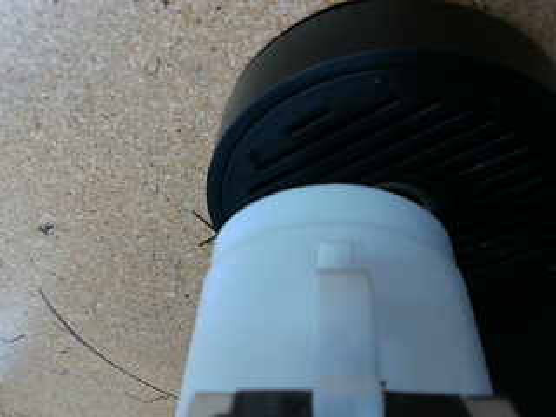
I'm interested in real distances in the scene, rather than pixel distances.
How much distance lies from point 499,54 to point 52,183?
172mm

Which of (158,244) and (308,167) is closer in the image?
(308,167)

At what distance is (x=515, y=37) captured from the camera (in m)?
0.14

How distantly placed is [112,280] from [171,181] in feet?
0.27

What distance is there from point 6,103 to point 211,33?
8.2 centimetres

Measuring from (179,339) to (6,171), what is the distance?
13.4 centimetres

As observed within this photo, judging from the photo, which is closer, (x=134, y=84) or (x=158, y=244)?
(x=134, y=84)

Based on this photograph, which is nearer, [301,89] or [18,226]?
[301,89]

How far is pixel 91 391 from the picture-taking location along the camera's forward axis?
14.27 inches

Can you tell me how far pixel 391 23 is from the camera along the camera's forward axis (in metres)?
0.14

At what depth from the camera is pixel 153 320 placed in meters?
0.29

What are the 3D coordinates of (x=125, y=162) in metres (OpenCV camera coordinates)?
(-0.062, -0.017, 0.205)

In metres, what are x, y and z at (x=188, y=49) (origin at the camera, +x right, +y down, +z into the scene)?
(-0.031, -0.049, 0.167)

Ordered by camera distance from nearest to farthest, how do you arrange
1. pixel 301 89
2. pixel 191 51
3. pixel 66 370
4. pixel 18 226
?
pixel 301 89
pixel 191 51
pixel 18 226
pixel 66 370

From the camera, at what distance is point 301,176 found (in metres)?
0.16

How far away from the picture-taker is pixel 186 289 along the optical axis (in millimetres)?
263

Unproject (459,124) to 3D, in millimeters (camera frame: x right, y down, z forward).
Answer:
(46, -22, 143)

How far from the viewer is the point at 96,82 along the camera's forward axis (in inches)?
7.06

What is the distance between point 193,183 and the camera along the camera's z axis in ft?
0.69

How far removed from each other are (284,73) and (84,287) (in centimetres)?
18.2

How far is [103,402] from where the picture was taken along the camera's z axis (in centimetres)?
37.3

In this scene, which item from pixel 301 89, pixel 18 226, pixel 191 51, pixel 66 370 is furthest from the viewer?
pixel 66 370

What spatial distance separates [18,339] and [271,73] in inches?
10.19
